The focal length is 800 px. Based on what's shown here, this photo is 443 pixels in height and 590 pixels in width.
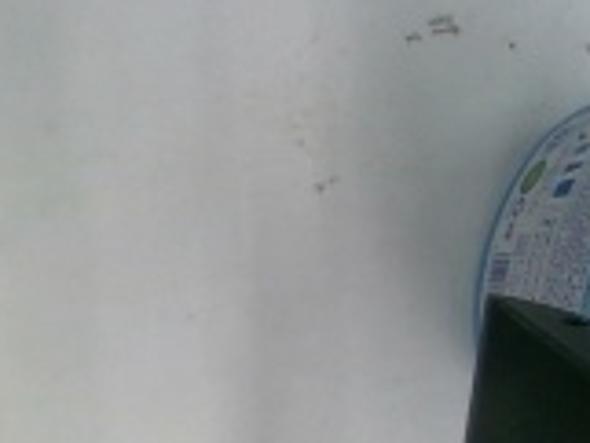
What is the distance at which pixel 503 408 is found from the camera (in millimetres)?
105

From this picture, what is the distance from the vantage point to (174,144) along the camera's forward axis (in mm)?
248

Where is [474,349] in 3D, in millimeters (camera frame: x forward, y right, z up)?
(251, 53, -39)

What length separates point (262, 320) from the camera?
9.70 inches

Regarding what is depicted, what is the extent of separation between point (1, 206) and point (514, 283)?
0.496ft

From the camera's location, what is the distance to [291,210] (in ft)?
0.820

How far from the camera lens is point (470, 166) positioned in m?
0.256

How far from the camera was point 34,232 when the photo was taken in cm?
24.2

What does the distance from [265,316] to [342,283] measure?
2.5 cm

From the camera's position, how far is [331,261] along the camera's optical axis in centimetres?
25.0

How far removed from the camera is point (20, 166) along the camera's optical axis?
244 mm

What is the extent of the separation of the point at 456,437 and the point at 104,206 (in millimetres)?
128

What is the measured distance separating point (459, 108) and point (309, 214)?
0.055 m

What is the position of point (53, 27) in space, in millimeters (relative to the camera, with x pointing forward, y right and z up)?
(248, -76, 61)

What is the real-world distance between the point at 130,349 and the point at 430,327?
0.092 m

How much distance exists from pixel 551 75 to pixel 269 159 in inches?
3.41

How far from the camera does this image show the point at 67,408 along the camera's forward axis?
238mm

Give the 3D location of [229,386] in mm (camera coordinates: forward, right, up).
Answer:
(244, -20, -51)
